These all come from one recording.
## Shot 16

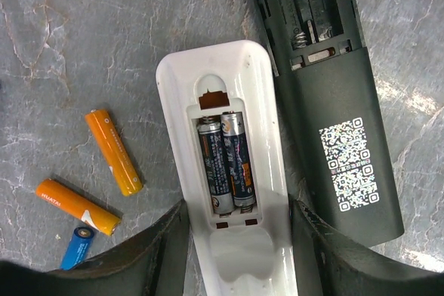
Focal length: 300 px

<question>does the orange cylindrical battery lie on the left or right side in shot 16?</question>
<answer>left</answer>
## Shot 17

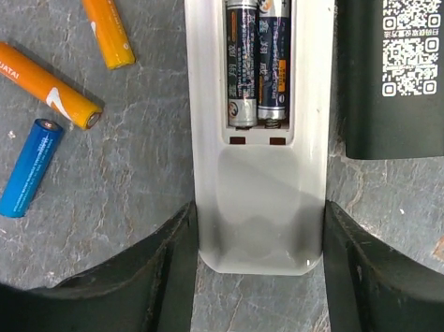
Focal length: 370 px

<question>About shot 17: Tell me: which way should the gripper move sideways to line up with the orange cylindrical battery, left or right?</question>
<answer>left</answer>
